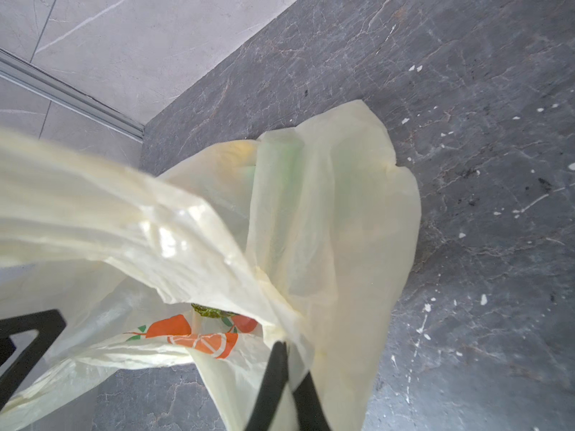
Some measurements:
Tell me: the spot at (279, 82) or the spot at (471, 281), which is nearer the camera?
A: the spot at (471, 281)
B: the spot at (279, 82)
A
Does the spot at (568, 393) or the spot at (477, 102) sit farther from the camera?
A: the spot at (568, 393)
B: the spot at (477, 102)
B
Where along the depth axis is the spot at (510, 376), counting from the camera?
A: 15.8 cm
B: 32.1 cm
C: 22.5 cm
A
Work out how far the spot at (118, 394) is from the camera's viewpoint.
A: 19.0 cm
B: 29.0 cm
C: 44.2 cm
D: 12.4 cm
C
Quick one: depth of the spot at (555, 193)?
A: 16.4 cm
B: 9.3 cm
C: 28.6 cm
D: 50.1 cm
A
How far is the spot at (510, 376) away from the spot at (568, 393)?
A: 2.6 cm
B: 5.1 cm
A
